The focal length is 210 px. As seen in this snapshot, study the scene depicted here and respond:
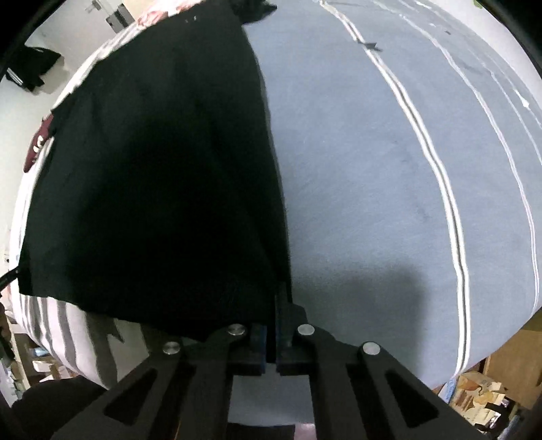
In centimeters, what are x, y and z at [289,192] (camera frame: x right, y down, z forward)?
(1.3, -3.0, 14.6)

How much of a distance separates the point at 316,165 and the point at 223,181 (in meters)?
0.068

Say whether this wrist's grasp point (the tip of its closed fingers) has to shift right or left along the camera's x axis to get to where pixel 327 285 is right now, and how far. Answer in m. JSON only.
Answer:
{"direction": "right", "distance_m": 0.036}

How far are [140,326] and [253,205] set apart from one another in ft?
0.470

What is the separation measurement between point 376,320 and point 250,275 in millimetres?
92

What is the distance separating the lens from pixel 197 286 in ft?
0.423

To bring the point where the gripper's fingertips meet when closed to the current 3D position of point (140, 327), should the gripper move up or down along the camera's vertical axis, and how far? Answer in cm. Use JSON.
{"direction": "down", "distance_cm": 4.4}

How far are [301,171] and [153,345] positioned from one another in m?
0.187

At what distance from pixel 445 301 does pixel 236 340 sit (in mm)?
153

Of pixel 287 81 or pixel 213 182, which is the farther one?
pixel 287 81

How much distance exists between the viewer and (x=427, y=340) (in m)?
0.111

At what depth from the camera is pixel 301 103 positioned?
15.7 centimetres

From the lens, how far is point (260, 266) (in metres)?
0.131

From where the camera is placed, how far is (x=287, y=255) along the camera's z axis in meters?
0.132

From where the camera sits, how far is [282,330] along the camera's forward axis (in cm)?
8.7

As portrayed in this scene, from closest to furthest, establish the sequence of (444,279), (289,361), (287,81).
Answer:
(289,361) < (444,279) < (287,81)

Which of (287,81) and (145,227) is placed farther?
(287,81)

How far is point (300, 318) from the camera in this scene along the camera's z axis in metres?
0.095

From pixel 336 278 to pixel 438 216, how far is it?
98 millimetres

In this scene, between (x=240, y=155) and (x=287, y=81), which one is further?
(x=287, y=81)

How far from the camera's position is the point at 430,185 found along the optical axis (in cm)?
12.9

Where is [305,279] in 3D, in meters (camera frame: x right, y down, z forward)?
(0.022, 0.029, 0.135)

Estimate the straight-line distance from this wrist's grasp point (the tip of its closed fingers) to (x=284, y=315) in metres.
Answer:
0.033

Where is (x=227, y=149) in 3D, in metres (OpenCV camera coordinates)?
(-0.032, -0.063, 0.143)

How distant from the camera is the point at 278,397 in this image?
125 millimetres

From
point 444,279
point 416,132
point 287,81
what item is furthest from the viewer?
point 287,81

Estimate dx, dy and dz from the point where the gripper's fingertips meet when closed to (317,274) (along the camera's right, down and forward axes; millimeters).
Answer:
(29, -10, 5)
